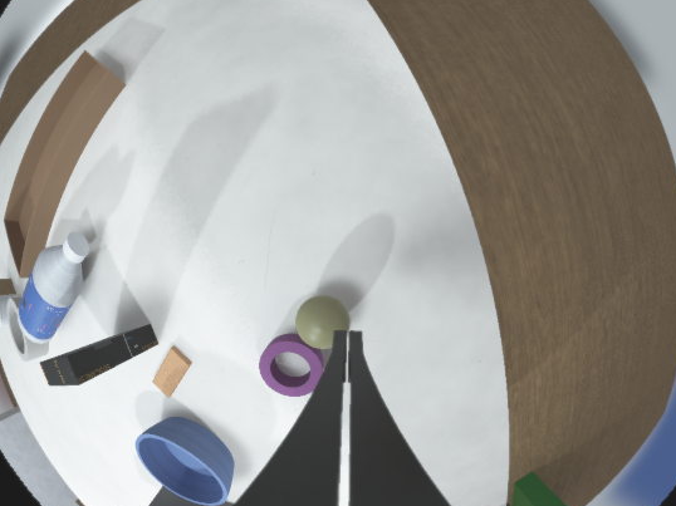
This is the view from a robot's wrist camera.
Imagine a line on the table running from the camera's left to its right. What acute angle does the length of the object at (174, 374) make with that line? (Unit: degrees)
51
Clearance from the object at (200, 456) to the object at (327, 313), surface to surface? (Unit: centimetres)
16.2
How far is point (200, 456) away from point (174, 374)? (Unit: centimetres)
8.3
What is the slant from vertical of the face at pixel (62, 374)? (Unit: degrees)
90
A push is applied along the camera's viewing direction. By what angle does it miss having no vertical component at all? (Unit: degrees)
89
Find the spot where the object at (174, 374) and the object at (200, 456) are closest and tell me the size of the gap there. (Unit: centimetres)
2.7
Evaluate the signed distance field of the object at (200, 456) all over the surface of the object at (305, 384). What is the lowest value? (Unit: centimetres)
10.9
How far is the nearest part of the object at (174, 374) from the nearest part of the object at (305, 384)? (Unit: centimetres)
7.6
